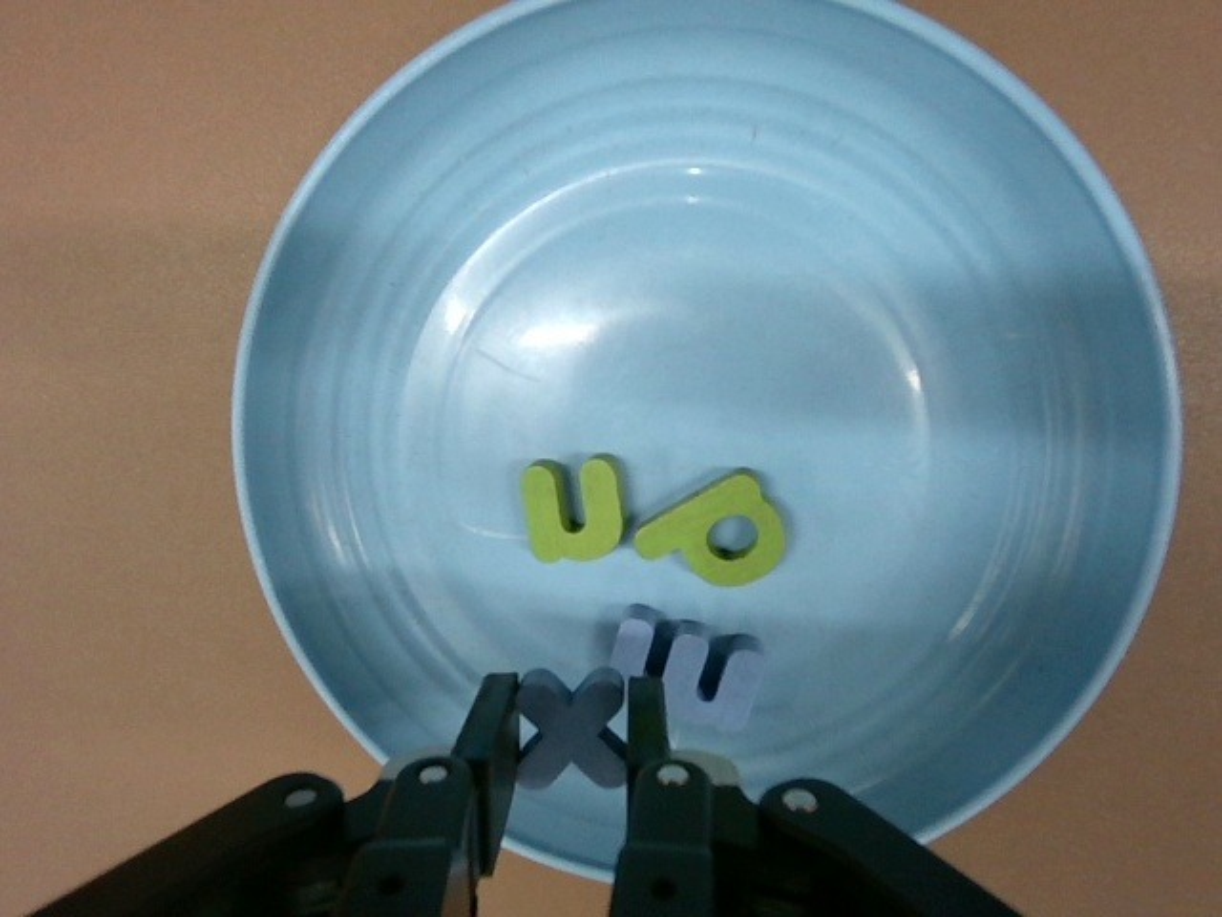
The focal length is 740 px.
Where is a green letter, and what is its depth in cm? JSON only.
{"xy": [558, 535], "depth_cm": 17.6}
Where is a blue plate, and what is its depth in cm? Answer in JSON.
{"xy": [694, 239], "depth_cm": 16.8}
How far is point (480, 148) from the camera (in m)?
0.161
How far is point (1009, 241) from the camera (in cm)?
14.9
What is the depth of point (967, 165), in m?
0.146
